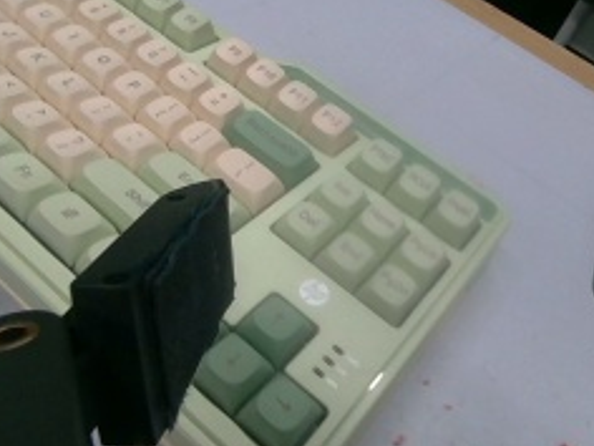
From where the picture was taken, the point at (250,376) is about 15.9 cm away.
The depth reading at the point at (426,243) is 19.7 cm.
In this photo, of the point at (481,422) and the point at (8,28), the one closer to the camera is the point at (481,422).
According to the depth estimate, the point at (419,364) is 20.6 cm from the camera.
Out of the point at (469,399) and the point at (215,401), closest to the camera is the point at (215,401).
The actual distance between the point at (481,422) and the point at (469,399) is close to 0.9 cm.
